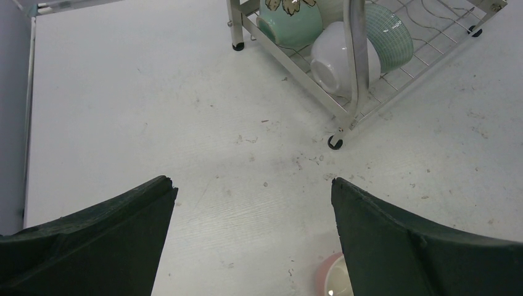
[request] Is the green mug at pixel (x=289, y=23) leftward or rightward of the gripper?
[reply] right
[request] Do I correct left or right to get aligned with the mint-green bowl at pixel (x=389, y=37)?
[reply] right
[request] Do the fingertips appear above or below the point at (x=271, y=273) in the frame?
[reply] above
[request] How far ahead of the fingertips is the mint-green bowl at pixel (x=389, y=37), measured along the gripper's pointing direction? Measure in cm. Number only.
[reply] 27.2
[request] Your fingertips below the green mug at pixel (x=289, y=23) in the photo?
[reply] yes
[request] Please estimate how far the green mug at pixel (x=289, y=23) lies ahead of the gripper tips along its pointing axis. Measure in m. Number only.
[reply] 0.309
